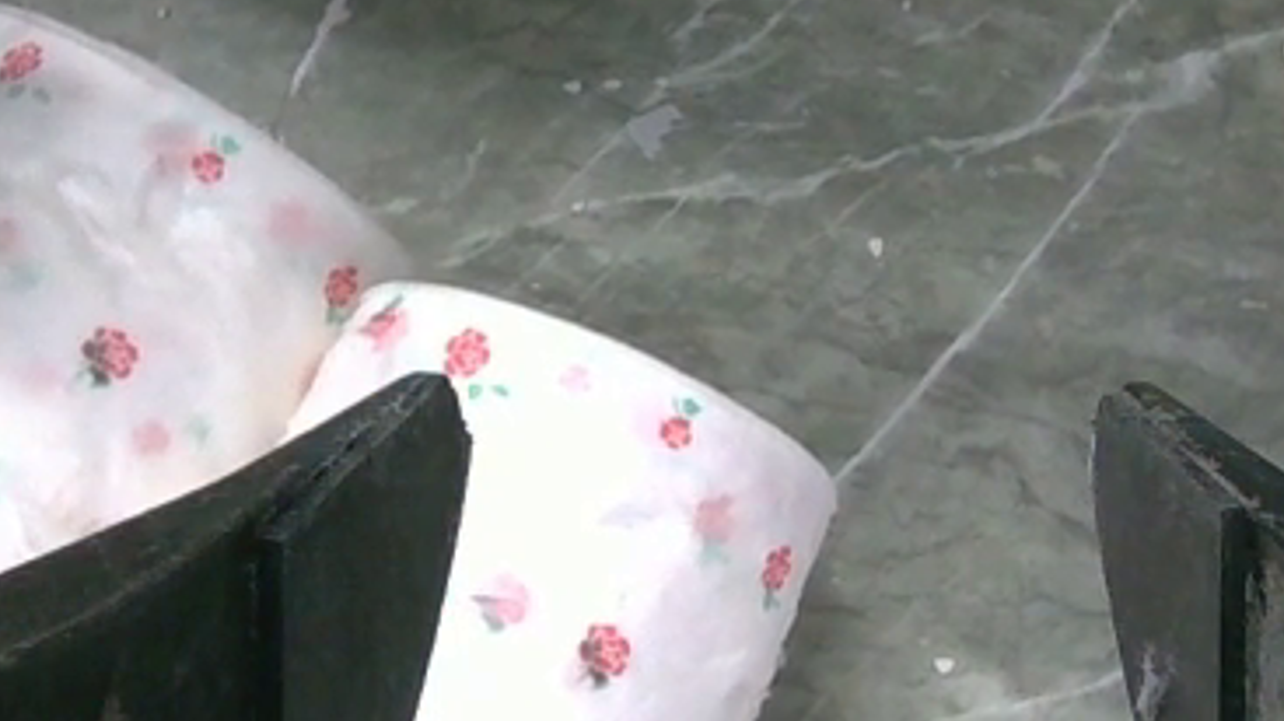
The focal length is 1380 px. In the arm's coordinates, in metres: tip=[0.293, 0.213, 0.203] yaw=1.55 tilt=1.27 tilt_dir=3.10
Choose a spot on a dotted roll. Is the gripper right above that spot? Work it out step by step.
Dotted roll: at (596, 638)
Where the gripper would land: (773, 552)
Gap right in the picture ≈ -0.029 m
Gap up in the picture ≈ -0.016 m
Picture right, in the arm's axes = (cos(yaw), sin(yaw)) = (cos(1.55), sin(1.55)) = (0.021, 1.000)
Picture up, in the arm's axes = (-sin(yaw), cos(yaw)) = (-1.000, 0.021)
Move = gap right * picture right + gap up * picture up = -0.029 * (0.021, 1.000) + (-0.016) * (-1.000, 0.021) = (0.015, -0.029) m
Goal = tip + move = (0.293, 0.213) + (0.015, -0.029) = (0.308, 0.184) m
Length of the move = sqrt(0.015^2 + (-0.029)^2) = 0.033 m
Lined up (within 0.02 m)? 0.033 >= 0.02, so no
